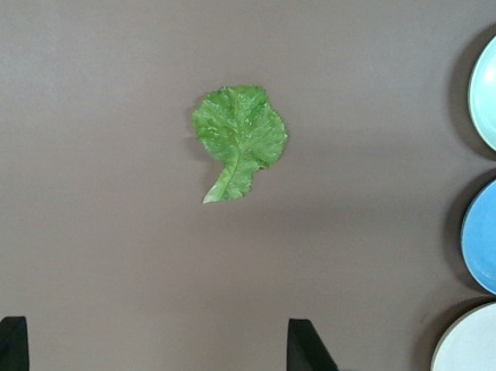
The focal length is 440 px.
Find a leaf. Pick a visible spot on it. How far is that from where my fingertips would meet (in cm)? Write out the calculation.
Where the fingertips would meet: pixel (157, 343), depth ≈ 16.4 cm
Leaf: pixel (241, 132), depth ≈ 59.0 cm
Ahead = object depth - fingertip depth = 59.0 - 16.4 = 42.6 cm
Right of the fingertips ≈ 8.5 cm
Down from the fingertips ≈ -12.3 cm
Distance = √(ahead² + right² + down²) = √(42.6² + 8.5² + (-12.3)²) = 45.1 cm
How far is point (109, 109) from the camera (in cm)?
59.7
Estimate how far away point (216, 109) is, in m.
0.586
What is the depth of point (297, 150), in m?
0.611
